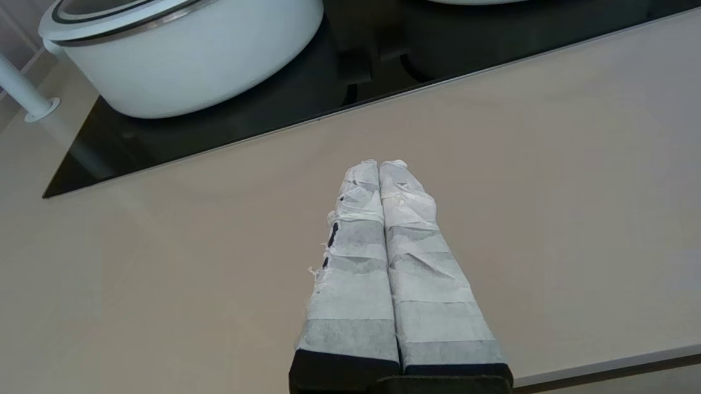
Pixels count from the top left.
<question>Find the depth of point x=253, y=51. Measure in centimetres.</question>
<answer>45.0 cm.</answer>
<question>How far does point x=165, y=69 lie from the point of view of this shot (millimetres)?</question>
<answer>423 mm.</answer>
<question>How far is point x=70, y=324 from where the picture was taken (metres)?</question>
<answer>0.309 m.</answer>
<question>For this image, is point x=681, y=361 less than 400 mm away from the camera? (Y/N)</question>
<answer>Y.</answer>
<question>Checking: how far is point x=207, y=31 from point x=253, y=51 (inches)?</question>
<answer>2.0 in.</answer>
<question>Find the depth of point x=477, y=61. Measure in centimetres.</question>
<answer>40.4 cm.</answer>
